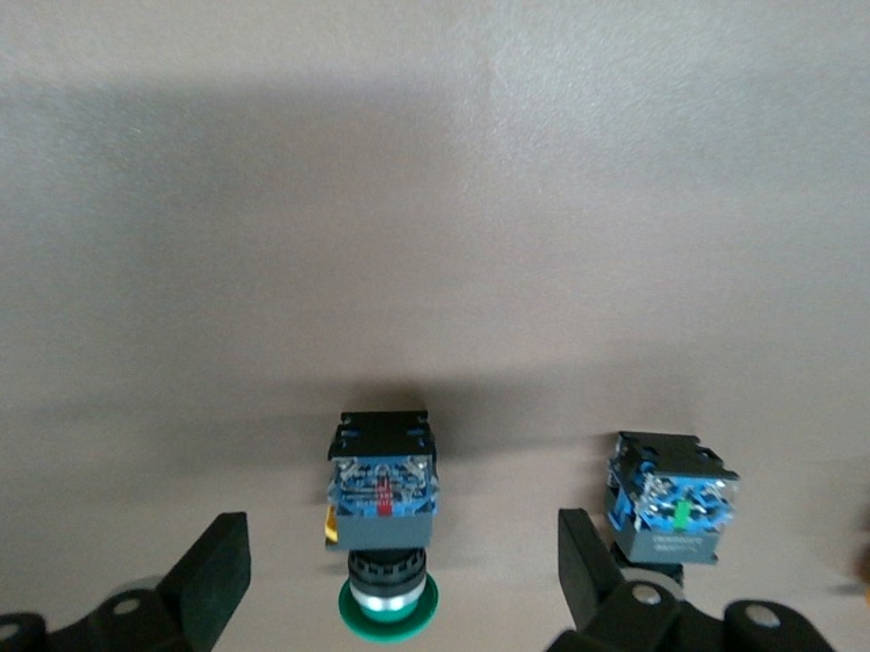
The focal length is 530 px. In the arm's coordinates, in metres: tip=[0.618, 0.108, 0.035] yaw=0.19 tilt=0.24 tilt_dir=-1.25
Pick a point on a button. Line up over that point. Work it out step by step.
Button: pixel (388, 523)
Where the gripper would land: (403, 500)
Offset right in the picture ≈ -0.006 m
Offset up in the picture ≈ -0.010 m
Picture right, in the arm's axes = (cos(yaw), sin(yaw)) = (cos(0.19), sin(0.19)) = (0.982, 0.189)
Picture up, in the arm's axes = (-sin(yaw), cos(yaw)) = (-0.189, 0.982)
Move = offset right · picture right + offset up · picture up = -0.006 · (0.982, 0.189) + (-0.010) · (-0.189, 0.982) = (-0.004, -0.011) m
New position = tip + move = (0.618, 0.108) + (-0.004, -0.011) = (0.614, 0.097) m
Length of the move = √((-0.004)² + (-0.011)²) = 0.012 m
Lined up before the move (within 0.02 m)? 0.012 < 0.02, so yes
